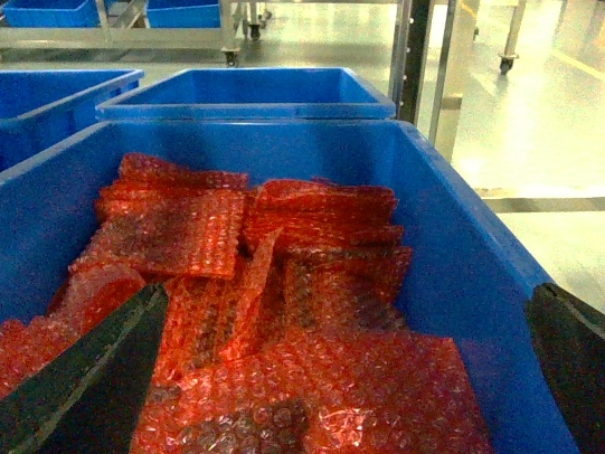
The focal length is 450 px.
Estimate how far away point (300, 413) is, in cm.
22.2
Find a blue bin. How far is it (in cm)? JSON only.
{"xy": [219, 93], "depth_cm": 94.9}
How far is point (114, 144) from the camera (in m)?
0.500
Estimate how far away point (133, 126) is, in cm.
50.1
